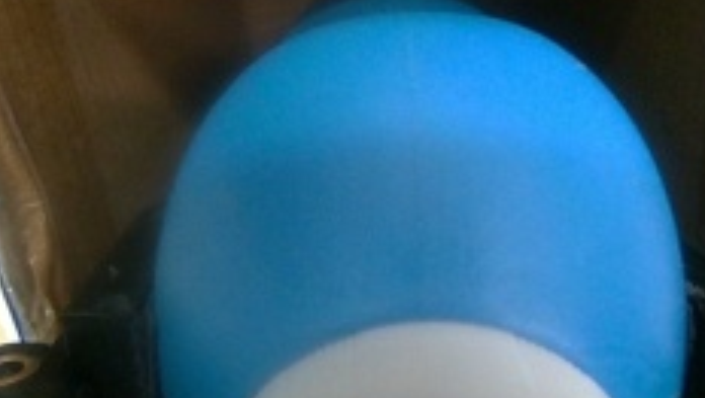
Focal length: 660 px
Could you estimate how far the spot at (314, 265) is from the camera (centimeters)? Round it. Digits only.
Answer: 7
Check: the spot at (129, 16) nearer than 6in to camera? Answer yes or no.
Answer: yes
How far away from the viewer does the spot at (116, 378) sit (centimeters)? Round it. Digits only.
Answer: 7
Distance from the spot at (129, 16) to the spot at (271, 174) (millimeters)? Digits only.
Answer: 62
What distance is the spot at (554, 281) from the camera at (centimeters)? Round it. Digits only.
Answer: 7
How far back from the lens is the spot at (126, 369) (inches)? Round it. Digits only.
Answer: 3
